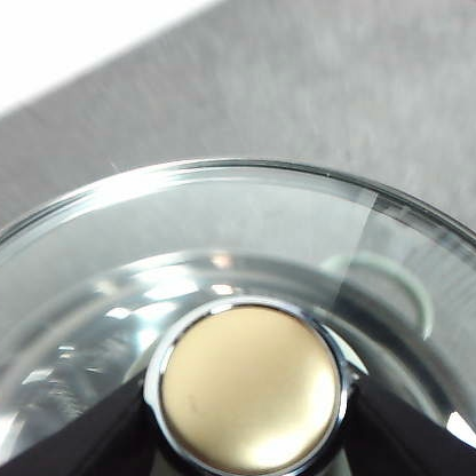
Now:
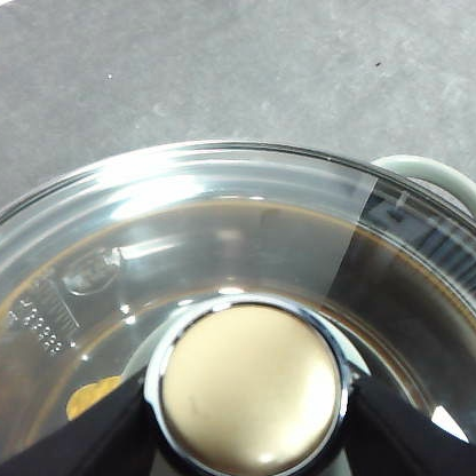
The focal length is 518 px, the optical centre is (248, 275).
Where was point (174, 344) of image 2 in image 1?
moved
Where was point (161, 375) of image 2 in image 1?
moved
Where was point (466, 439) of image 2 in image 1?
on the gripper
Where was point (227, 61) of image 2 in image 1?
[216, 152]
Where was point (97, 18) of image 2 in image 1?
[103, 115]
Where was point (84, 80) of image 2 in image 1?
[91, 170]
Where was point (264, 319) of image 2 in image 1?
moved
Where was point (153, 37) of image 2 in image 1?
[152, 131]
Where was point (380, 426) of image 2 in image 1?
on the gripper
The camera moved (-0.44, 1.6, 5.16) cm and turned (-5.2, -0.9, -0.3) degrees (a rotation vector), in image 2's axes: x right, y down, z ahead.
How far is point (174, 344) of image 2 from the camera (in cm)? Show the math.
In image 1: it moved, so can't triangulate
Depth by eye ~ 12.4 cm
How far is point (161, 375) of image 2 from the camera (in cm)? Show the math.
In image 1: it moved, so can't triangulate
Depth by eye ~ 12.1 cm
